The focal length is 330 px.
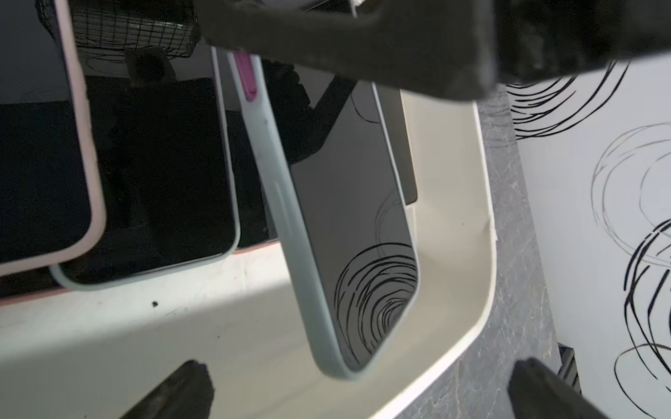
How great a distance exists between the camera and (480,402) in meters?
0.36

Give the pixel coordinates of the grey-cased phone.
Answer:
[340, 221]

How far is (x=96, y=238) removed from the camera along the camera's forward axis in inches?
5.05

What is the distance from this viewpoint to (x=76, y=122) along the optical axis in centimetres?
12.7

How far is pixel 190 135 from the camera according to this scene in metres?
0.16

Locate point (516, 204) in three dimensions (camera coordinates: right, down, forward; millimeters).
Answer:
(287, -8, 498)

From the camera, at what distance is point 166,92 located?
15.9cm

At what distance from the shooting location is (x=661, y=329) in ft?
1.59

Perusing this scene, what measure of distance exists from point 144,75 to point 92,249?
7.5 centimetres

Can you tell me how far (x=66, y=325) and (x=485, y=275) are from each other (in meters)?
0.25

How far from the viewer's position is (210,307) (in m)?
0.19

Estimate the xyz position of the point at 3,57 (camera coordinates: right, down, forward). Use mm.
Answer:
(-114, -50, 118)

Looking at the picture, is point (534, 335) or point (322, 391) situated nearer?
point (322, 391)

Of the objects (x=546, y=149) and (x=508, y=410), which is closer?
(x=508, y=410)

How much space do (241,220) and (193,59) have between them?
0.08 metres

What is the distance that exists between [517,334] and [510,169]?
9.01 inches

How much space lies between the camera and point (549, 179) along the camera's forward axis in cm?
56.4
